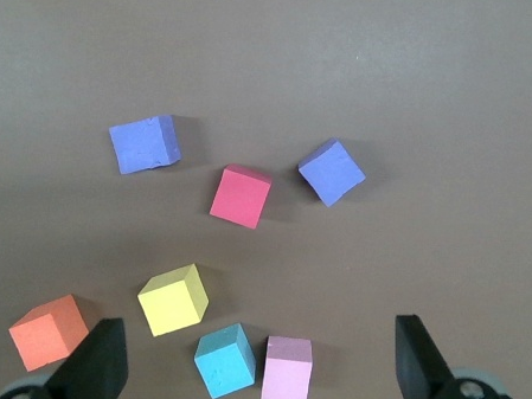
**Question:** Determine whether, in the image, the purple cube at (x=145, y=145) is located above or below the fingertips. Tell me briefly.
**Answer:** The purple cube at (x=145, y=145) appears above the fingertips in the image.

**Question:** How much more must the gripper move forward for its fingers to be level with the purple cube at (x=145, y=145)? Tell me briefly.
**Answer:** 39.7 centimetres in the pointing direction.

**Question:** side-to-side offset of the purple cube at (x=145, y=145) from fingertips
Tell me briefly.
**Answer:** About 16.3 centimetres left, I think.

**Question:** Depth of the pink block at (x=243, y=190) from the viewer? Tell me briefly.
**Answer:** Depth: 55.8 centimetres.

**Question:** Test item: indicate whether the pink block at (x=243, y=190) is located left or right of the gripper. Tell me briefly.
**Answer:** Left, judging by the image.

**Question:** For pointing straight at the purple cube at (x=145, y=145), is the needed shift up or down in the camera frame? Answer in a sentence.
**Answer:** It's up.

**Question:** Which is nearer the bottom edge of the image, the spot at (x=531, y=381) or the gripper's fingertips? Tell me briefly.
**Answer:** The spot at (x=531, y=381) is nearer the bottom of the image than the gripper's fingertips.

